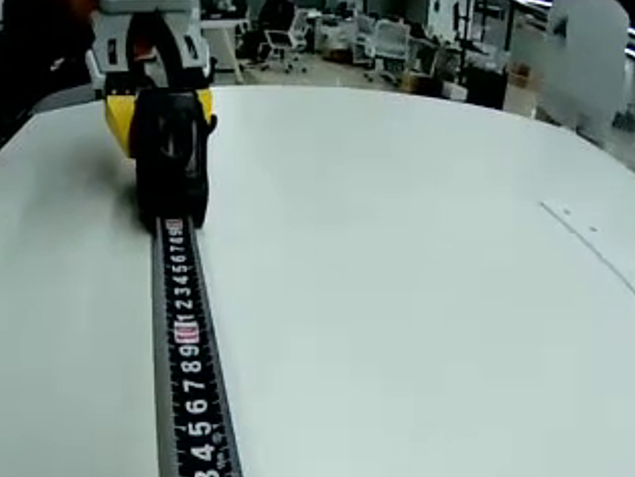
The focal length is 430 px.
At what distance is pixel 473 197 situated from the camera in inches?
15.52

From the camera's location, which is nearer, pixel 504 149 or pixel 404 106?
pixel 504 149

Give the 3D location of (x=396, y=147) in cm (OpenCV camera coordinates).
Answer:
(9.3, -10.7, 48.6)

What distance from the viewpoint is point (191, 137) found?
265 millimetres

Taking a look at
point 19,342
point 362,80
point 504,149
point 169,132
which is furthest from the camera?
point 362,80

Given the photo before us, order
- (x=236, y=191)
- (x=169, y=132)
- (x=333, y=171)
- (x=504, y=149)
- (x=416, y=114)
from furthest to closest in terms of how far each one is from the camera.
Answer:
(x=416, y=114) > (x=504, y=149) > (x=333, y=171) > (x=236, y=191) > (x=169, y=132)

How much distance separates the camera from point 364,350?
0.203 m

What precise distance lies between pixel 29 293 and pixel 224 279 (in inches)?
4.58

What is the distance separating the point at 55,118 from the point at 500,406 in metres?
0.640

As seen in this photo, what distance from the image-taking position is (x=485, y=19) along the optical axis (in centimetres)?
491.5

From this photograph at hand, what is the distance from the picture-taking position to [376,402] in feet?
0.578

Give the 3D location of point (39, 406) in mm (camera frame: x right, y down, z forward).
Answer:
(-118, 68, 145)

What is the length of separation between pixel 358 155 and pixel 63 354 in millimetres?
343

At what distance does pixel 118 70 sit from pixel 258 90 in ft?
1.328

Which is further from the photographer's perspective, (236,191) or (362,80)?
(362,80)

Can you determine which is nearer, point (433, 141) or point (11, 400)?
point (11, 400)

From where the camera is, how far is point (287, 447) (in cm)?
15.1

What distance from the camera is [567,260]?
0.327m

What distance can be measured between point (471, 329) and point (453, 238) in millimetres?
102

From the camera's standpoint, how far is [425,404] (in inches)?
7.03

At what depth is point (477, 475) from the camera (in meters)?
0.150

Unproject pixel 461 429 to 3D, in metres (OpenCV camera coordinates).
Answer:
(0.067, 0.079, 0.170)

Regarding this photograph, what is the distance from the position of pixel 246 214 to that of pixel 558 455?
9.70 inches
